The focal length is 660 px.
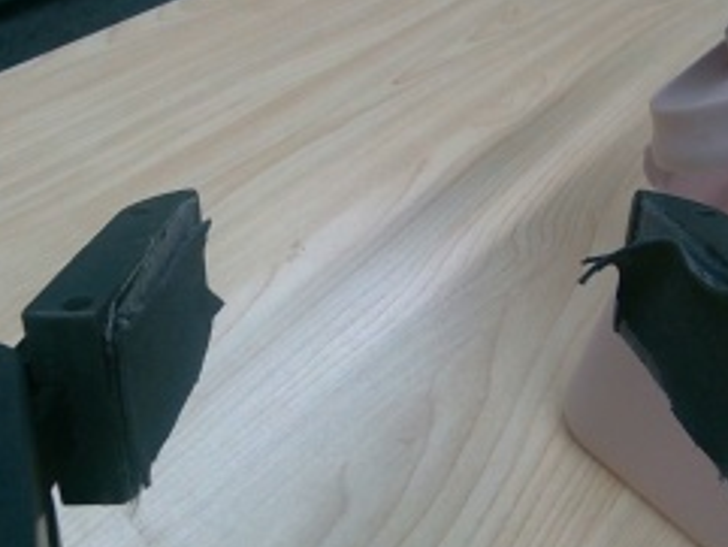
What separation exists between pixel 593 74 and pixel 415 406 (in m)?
0.28

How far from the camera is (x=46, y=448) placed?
72 mm

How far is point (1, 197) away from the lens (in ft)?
1.14

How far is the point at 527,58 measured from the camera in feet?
1.46

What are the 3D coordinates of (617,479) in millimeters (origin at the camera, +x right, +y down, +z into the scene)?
(101, 82, 263)

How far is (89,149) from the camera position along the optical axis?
0.37 m

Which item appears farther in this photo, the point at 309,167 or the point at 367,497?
the point at 309,167

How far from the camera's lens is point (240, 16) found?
0.47 m

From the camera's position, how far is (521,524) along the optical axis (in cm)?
25.1

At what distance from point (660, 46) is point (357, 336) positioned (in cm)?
32.9

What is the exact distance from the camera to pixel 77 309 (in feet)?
0.24

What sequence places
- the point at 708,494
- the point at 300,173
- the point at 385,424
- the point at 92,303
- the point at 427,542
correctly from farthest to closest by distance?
the point at 300,173 → the point at 385,424 → the point at 427,542 → the point at 708,494 → the point at 92,303

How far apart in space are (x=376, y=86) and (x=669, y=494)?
28.8 centimetres

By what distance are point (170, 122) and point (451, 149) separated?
0.553 feet

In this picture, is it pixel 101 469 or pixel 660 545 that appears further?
pixel 660 545

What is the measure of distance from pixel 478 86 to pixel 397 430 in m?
0.25

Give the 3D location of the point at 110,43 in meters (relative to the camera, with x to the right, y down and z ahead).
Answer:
(-0.173, -0.157, 0.441)

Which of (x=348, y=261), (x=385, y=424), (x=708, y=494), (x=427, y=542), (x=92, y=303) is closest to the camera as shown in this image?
(x=92, y=303)

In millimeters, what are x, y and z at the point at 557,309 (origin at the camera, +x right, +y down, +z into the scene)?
(92, 17, 314)

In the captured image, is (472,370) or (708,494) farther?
(472,370)

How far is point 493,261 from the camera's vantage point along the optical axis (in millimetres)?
331

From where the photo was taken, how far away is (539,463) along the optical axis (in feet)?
0.87

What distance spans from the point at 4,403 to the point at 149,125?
35.1cm
